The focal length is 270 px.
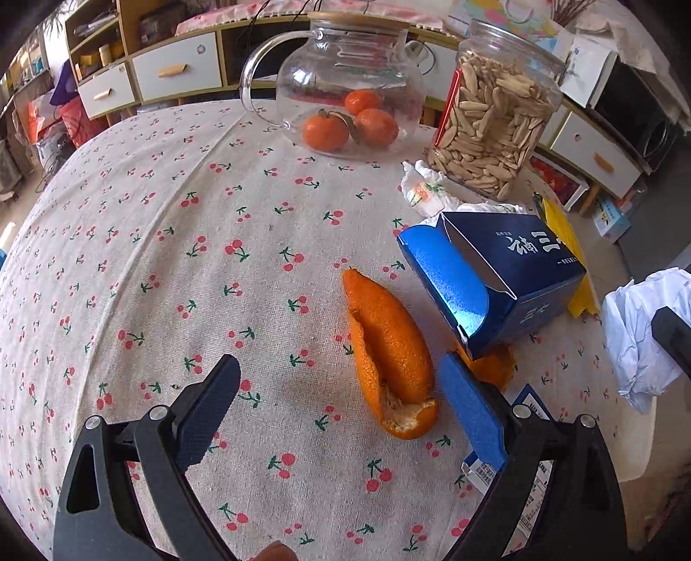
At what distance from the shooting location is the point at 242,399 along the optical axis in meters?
0.119

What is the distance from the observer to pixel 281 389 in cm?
12.3

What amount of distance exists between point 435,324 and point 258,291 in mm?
104

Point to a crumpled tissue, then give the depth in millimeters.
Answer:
(426,192), 167 millimeters

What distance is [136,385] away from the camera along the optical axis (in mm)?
111

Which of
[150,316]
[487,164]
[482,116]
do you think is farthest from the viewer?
[487,164]

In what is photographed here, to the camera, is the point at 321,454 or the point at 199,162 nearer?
the point at 321,454

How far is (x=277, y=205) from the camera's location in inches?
7.08

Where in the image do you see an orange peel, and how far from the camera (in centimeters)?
[389, 354], 12.0 centimeters

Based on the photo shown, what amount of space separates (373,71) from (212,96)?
2.670 feet

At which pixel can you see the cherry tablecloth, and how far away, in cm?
[173,259], 15.1 cm

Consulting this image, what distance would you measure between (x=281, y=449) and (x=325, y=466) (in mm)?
23

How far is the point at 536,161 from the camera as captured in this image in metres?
0.672

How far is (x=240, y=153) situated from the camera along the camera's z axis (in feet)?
0.675

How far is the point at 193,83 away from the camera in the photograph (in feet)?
1.848

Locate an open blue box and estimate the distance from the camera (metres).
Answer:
(497,276), 0.089 metres

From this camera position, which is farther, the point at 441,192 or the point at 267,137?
the point at 267,137

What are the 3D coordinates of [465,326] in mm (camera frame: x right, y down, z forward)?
(43, 14, 85)

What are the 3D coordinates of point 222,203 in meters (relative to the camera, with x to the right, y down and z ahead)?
(-0.088, -0.061, 0.178)

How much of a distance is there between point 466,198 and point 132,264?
26.7cm

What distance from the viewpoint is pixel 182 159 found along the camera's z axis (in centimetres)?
19.7
